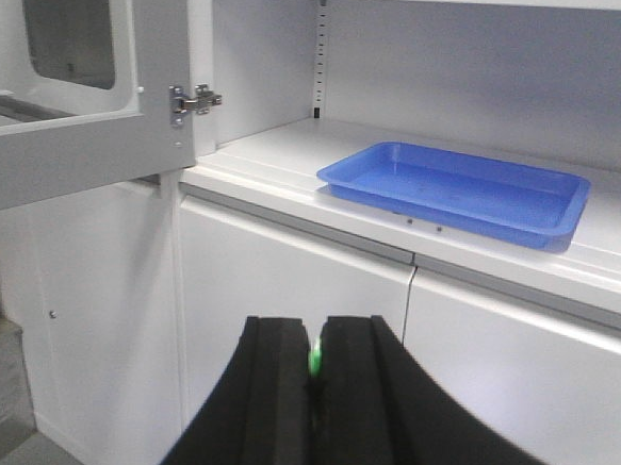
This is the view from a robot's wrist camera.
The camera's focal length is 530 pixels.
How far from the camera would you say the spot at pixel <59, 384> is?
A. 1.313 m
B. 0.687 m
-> A
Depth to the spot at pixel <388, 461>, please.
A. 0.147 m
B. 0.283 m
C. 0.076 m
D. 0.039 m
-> C
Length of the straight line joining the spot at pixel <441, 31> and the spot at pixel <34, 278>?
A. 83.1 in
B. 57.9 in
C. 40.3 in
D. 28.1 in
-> C
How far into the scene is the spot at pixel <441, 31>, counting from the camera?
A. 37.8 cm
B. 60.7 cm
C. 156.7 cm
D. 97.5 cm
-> D
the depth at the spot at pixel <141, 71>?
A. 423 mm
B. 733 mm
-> B
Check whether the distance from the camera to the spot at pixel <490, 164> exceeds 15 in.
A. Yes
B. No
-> A
